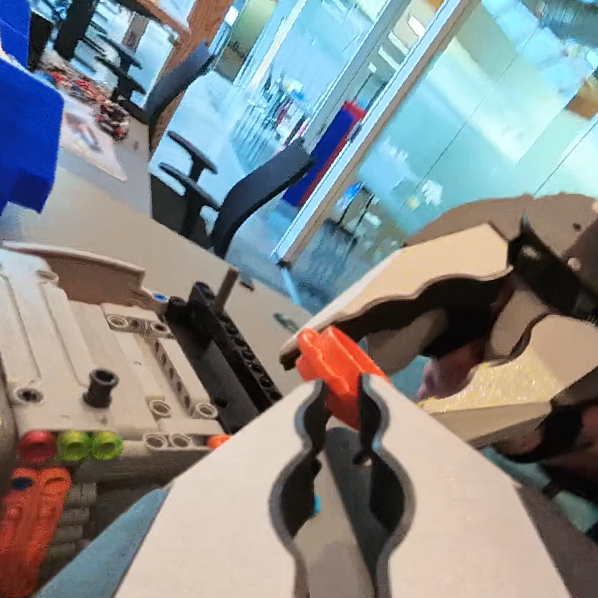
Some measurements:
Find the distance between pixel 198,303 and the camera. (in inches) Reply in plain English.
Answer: Seen from the camera, pixel 198,303 lies at a depth of 9.4 inches.
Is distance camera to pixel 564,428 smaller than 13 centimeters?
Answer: no
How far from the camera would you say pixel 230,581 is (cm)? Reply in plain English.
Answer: Looking through the camera, pixel 230,581 is about 7.1 centimeters away.
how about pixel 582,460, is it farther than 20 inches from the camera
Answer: no
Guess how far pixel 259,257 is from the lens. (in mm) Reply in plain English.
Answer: The estimated depth of pixel 259,257 from the camera is 4468 millimeters.
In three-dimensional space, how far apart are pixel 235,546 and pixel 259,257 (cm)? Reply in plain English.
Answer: Going straight from pixel 235,546 to pixel 259,257 covers 440.6 centimeters.
